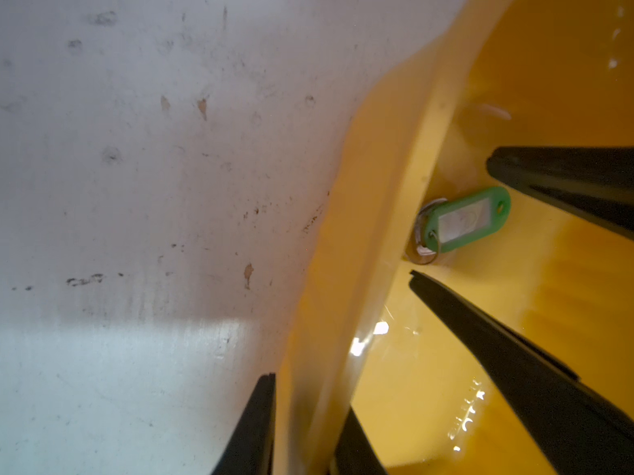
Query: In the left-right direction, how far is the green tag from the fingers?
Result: Right by 3.0 inches.
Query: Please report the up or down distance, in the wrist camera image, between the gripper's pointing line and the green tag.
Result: Up by 1.6 inches.
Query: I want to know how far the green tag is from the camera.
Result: 4.8 inches.
